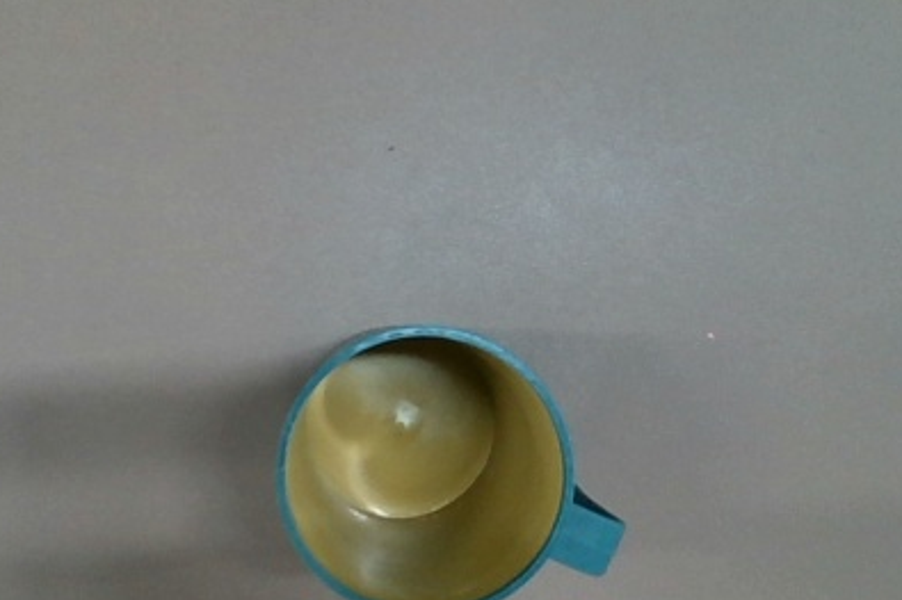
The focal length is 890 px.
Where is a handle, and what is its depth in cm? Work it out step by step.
Pixel: (588, 537)
Endpoints: (573, 566), (602, 506)
Size in pixels = sqrt((602 - 573)^2 + (566 - 506)^2) = 67 px
True size ≈ 1.9 cm
Distance = focal length * true size / size in pixels = 890 * 1.9 / 67 = 25.2 cm
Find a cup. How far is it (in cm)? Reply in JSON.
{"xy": [425, 468], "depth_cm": 33.7}
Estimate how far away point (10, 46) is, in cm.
33.0
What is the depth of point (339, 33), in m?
0.328
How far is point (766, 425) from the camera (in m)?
0.336
